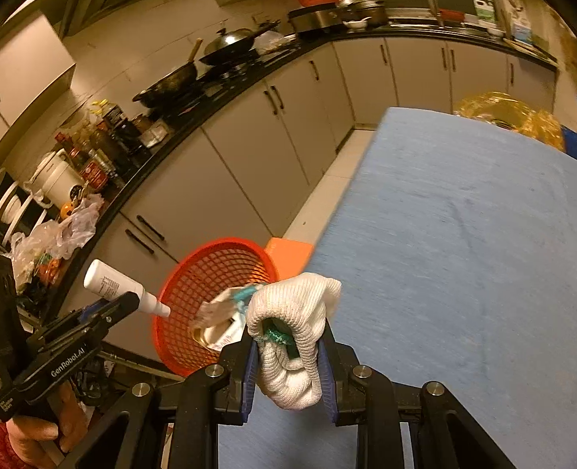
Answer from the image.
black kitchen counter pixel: (x=210, y=101)
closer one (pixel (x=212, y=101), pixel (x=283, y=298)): pixel (x=283, y=298)
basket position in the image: (x=186, y=308)
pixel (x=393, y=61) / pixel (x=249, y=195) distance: 1217mm
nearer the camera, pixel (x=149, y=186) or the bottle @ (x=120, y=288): the bottle @ (x=120, y=288)
